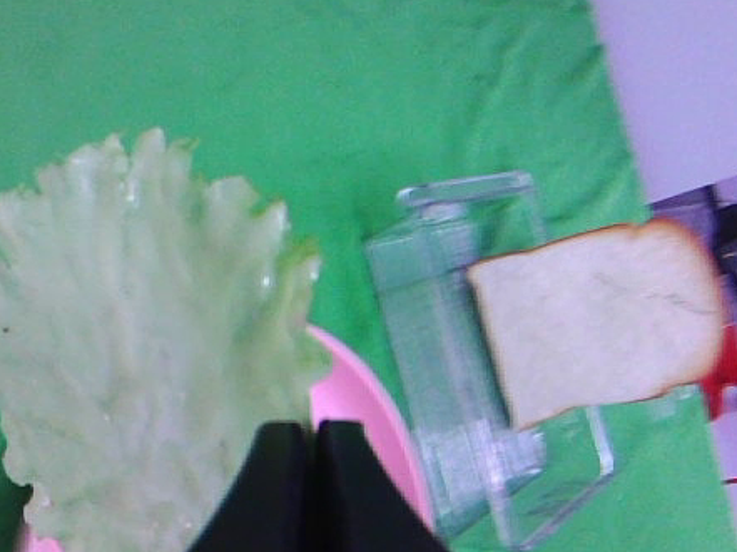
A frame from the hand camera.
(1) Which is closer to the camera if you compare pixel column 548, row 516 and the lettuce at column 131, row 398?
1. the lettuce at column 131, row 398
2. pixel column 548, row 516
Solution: 1
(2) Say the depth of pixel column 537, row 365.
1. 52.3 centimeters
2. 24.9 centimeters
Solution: 1
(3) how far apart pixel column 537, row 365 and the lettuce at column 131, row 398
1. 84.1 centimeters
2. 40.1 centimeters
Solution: 2
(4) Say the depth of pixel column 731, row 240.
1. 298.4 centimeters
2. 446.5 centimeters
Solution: 1
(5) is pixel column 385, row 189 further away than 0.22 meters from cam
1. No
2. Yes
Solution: 2
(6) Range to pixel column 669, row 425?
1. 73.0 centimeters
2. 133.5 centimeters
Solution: 1
